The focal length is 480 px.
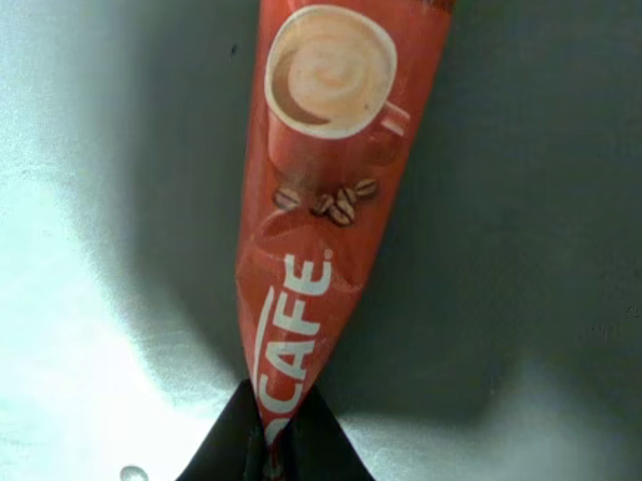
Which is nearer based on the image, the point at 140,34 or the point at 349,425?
the point at 140,34

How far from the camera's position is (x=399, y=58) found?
0.062 meters

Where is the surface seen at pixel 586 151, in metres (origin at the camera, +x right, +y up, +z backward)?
(0.043, 0.015, -0.082)

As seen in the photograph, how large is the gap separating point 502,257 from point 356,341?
0.099ft

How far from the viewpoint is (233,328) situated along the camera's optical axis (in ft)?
0.296

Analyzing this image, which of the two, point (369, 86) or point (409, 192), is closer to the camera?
point (369, 86)

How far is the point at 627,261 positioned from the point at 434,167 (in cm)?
3.7

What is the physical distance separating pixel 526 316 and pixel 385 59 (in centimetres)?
5.5

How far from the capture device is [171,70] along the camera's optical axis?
7.6 cm

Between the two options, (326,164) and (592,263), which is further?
(592,263)

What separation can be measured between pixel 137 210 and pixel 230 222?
0.017m

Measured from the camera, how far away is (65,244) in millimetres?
85

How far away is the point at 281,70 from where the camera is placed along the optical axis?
6.2 cm

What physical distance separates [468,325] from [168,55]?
7.1 centimetres

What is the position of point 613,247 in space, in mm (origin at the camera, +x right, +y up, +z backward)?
(49, -1, -86)

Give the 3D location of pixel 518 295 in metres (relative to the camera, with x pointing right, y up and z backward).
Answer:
(0.035, -0.010, -0.090)

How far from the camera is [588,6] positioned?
7.7 cm

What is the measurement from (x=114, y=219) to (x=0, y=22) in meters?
0.036

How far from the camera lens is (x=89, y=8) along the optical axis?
0.071 meters

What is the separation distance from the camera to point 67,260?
8.6cm

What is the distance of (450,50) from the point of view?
0.078 meters
